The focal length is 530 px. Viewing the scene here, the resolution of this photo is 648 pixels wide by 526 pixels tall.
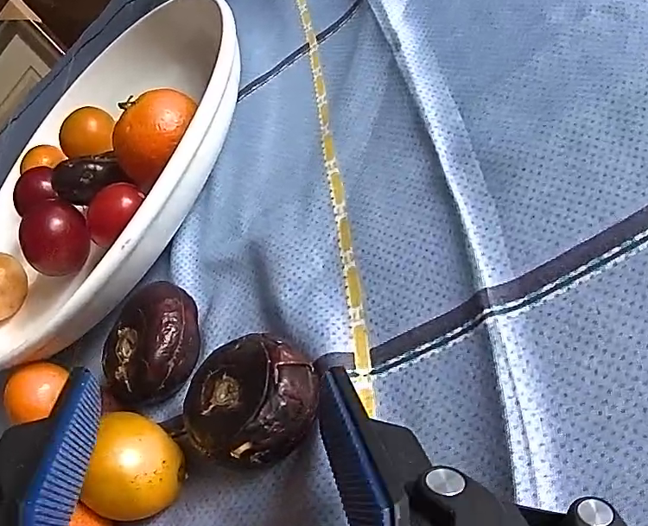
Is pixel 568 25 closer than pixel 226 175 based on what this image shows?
Yes

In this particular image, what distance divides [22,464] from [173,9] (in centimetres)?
30.6

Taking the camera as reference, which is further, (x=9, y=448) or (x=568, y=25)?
(x=568, y=25)

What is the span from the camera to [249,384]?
5.56 inches

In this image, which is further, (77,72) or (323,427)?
(77,72)

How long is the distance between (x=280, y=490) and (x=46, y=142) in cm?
33.9

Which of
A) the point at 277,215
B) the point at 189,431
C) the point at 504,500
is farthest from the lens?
the point at 277,215

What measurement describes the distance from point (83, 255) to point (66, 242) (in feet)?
0.045

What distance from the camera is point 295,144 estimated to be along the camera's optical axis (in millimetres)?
213

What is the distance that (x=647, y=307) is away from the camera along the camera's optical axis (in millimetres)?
106

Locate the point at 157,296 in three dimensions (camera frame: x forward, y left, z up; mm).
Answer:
(187, 60, -13)

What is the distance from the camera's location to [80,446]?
0.098 meters

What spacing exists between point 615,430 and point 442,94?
122 mm

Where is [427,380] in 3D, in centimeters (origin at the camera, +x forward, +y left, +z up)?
(13.4, -2.7, -3.0)

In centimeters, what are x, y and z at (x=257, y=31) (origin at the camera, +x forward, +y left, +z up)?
(28.7, 3.5, 13.4)

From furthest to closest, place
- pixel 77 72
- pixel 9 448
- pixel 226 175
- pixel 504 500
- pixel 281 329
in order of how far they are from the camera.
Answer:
pixel 77 72 → pixel 226 175 → pixel 281 329 → pixel 504 500 → pixel 9 448

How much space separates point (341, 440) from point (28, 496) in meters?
0.060

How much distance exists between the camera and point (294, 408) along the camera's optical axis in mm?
135

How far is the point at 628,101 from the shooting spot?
128 millimetres

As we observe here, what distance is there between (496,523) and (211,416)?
0.092m

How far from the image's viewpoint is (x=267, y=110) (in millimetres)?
239

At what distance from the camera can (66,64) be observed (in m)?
0.571

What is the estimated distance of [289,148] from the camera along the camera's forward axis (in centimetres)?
21.5
